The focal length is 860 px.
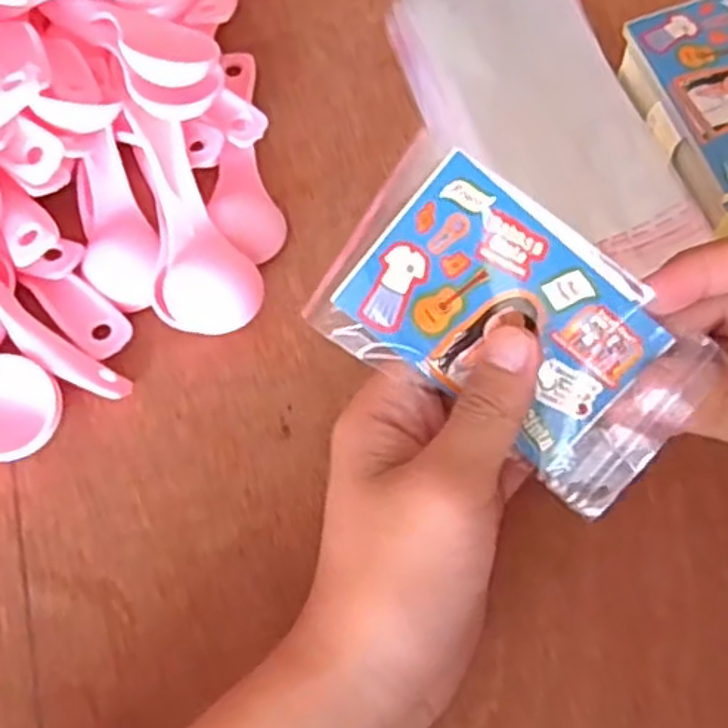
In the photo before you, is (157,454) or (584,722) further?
(157,454)

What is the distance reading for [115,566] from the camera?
0.312 metres

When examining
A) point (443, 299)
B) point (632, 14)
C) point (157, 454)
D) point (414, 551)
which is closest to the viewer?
point (414, 551)

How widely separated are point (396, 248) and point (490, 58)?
0.159m

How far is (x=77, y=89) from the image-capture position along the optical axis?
0.348m

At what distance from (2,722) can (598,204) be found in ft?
0.943

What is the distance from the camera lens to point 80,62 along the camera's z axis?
0.359 m

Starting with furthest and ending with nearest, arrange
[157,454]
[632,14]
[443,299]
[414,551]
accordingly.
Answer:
[632,14] → [157,454] → [443,299] → [414,551]

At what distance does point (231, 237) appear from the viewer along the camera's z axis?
34.7 cm

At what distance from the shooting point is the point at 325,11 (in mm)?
419

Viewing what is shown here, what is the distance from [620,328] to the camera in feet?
0.862

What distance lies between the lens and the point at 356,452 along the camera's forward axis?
10.12 inches

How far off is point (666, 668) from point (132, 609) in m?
0.186

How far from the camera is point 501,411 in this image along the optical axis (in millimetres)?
251

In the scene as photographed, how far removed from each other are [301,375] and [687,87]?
0.646 feet

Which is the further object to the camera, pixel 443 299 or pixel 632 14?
pixel 632 14

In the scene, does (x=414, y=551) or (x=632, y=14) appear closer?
(x=414, y=551)

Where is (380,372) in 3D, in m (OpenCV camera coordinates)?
(0.006, 0.003, 0.269)

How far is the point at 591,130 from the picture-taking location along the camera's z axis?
1.186 ft

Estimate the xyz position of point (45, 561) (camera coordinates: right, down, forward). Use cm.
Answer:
(-11.0, 6.9, 31.4)

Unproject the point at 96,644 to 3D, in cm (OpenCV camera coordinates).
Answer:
(-8.9, 9.4, 30.2)

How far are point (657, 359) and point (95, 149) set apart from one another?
241mm

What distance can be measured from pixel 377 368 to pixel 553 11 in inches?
8.80
